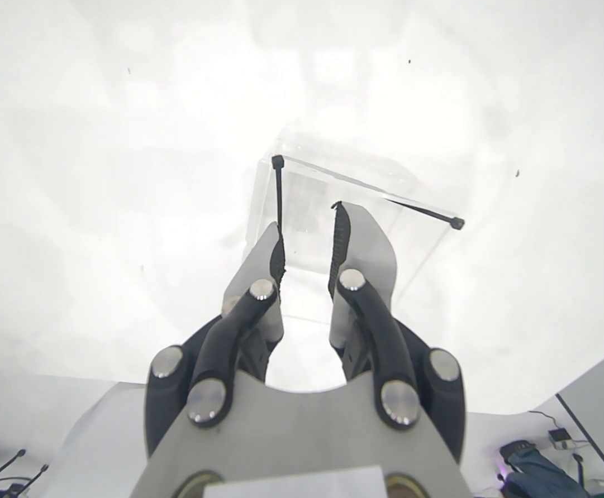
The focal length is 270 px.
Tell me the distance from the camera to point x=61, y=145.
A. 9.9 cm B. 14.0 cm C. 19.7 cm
B
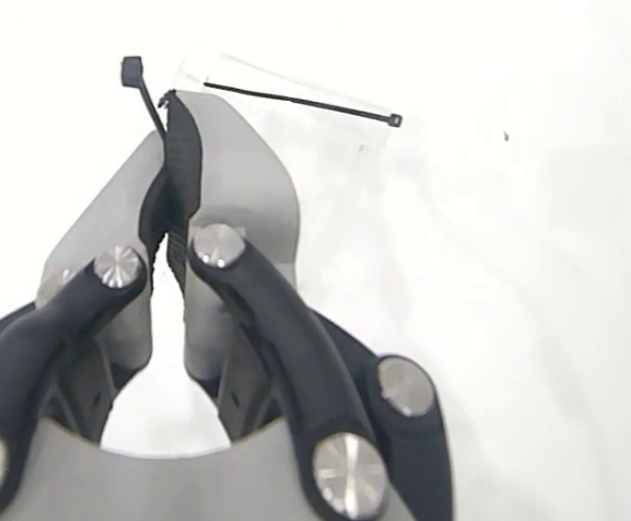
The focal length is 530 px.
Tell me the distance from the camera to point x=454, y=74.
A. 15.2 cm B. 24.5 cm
B
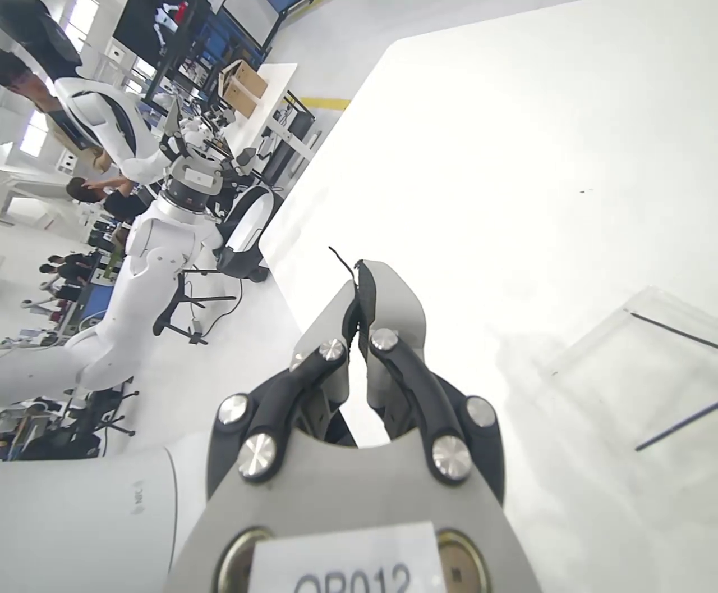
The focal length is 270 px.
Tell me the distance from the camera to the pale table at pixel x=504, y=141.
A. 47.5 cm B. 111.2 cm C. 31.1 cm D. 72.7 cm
C
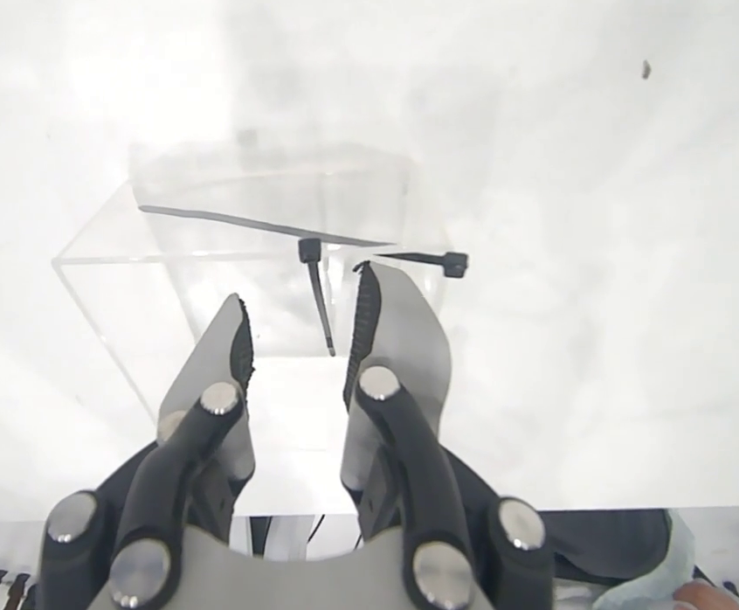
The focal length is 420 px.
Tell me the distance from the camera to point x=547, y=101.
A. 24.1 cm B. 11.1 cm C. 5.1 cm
B
